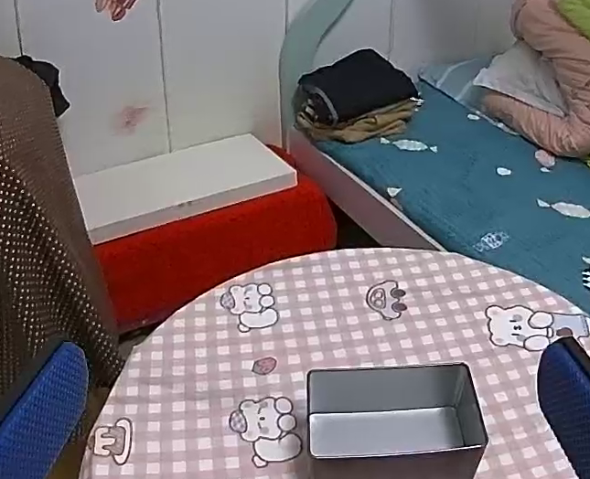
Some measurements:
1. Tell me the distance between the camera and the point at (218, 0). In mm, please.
1484 mm
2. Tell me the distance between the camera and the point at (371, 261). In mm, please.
708 mm
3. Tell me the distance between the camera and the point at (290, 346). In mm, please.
595 mm
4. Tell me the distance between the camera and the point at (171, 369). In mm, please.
568 mm
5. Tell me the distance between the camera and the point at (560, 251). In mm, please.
1146 mm
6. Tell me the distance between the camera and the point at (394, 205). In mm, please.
1365 mm
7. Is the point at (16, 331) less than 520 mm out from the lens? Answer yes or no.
no
